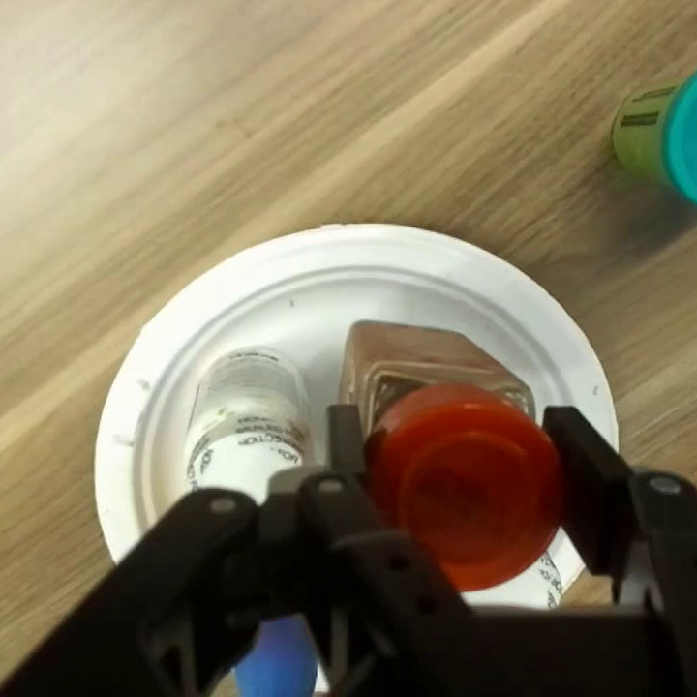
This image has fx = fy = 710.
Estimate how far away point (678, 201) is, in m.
0.289
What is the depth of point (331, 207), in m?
0.280
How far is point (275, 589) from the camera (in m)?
0.118
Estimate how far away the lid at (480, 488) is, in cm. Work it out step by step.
Actual size ≈ 4.5 cm
Edge pixels: (389, 403), (545, 550)
Apparent size = sqrt((545 - 389)^2 + (550 - 403)^2) = 214 px
Depth = focal length * actual size / apparent size = 710 * 4.5 / 214 = 14.9 cm
